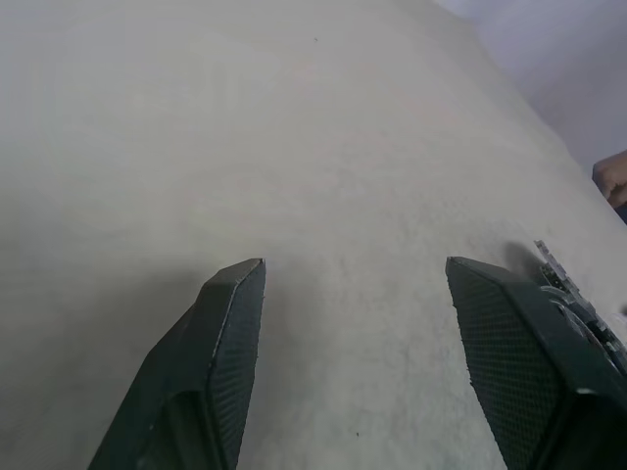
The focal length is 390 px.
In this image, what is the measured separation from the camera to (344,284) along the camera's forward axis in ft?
0.480

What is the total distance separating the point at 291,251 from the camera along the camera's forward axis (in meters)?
0.140

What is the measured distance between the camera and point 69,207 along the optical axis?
106 millimetres

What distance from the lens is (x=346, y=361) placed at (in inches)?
5.00

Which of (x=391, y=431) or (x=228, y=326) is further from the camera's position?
(x=391, y=431)

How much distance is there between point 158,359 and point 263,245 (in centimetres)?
7.3

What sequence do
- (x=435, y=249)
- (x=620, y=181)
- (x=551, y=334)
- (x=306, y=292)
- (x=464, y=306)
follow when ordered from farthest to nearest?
(x=620, y=181) → (x=435, y=249) → (x=306, y=292) → (x=464, y=306) → (x=551, y=334)

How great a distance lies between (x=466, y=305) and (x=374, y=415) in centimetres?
5.3

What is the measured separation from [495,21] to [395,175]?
788mm

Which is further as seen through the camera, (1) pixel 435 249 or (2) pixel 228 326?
(1) pixel 435 249

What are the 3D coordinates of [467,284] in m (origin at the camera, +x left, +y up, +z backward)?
(-0.037, -0.012, -0.092)

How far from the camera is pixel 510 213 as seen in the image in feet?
0.954

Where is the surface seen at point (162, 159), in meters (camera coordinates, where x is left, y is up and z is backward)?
(0.052, 0.026, -0.132)

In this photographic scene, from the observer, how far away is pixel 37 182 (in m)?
0.104

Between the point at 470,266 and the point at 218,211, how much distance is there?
8.2cm

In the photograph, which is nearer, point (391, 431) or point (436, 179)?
point (391, 431)

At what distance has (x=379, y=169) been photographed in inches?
8.30

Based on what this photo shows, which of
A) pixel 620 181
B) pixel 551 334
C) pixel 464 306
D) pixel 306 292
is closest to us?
pixel 551 334

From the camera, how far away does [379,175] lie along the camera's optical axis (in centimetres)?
20.7

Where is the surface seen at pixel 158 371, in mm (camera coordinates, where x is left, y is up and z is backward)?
(25, -22, -62)

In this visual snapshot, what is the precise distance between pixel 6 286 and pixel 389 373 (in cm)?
11.4

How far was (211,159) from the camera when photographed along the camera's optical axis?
0.472ft

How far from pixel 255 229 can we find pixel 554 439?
0.102 meters
